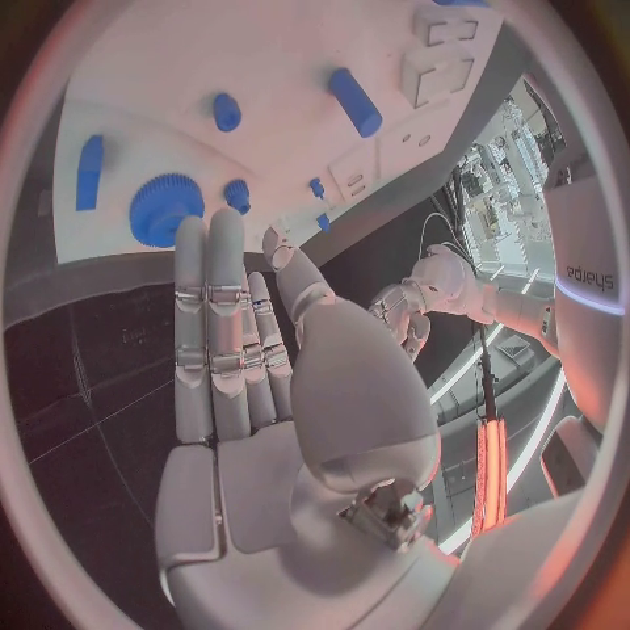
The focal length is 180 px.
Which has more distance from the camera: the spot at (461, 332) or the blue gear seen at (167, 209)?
The spot at (461, 332) is more distant.
